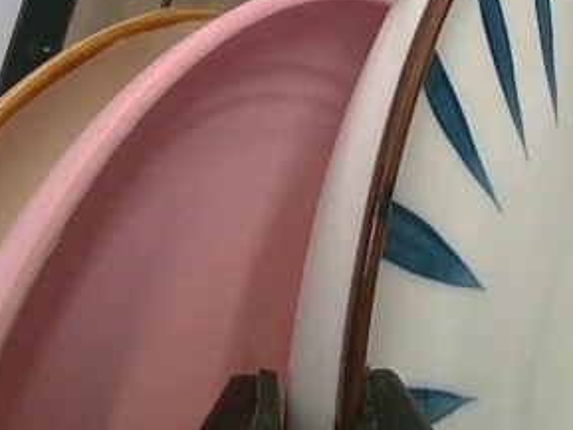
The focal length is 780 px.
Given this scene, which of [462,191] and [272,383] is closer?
[272,383]

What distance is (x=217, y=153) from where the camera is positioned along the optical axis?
126 millimetres

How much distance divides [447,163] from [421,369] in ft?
0.11

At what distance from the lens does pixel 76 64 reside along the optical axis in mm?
154

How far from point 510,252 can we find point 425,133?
3.4 cm

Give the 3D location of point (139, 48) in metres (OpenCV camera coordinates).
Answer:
(-0.032, -0.036, 0.165)

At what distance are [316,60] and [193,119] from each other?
2.8 cm

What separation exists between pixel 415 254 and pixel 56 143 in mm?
73

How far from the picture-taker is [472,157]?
13.0 cm

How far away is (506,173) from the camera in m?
0.14

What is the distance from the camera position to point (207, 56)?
0.365 ft

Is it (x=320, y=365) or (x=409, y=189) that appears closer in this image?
(x=320, y=365)

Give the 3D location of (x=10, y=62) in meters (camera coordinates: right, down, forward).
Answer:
(-0.076, -0.042, 0.212)

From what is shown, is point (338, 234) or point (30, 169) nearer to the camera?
point (338, 234)

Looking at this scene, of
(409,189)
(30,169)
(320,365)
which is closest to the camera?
(320,365)

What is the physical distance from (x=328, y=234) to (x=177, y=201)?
0.141ft

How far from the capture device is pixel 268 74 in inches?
5.13

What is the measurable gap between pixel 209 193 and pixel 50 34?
0.12 m

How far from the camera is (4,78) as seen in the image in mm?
212

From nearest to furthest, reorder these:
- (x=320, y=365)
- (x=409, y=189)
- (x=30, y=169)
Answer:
(x=320, y=365) < (x=409, y=189) < (x=30, y=169)

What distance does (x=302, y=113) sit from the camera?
0.452 ft

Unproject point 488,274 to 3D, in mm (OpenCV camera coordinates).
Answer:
(35, 10, 135)

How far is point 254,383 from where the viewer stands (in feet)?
0.30
